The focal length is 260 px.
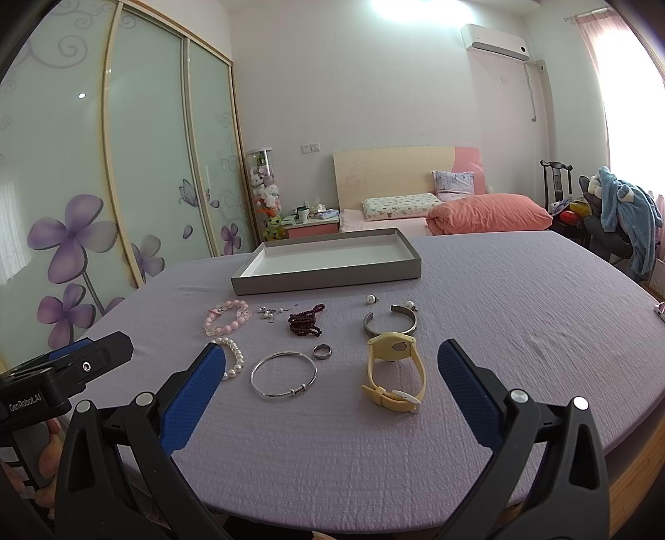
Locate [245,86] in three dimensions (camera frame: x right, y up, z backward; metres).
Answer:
(-0.879, 1.855, -1.987)

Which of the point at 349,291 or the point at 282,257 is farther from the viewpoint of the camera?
the point at 282,257

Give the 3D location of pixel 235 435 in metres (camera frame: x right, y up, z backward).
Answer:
(-0.084, -0.144, -0.178)

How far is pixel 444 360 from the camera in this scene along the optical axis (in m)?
0.100

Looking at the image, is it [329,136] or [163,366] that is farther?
[329,136]

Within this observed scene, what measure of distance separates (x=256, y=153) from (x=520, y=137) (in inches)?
110.23

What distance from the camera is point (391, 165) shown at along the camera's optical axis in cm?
219.1

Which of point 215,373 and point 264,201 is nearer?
point 215,373

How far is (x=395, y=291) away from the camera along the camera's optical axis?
14.89 inches

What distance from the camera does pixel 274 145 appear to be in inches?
88.05

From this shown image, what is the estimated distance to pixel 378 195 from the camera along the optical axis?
229.2 cm

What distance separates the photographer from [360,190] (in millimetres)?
2289

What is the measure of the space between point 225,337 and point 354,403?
19.6 cm

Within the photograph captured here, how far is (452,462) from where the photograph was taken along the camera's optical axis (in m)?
0.131

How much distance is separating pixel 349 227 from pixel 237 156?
1328 mm

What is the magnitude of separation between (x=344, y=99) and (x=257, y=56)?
106.1 cm

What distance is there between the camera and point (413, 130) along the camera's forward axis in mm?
2100

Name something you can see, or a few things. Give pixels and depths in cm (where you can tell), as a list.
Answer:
- nightstand (312, 227): 218.3 cm
- thin silver bangle (284, 374)
- yellow watch (394, 376): 22.7 cm
- bed (437, 212): 140.8 cm
- phone (660, 310)
- chair (601, 236)
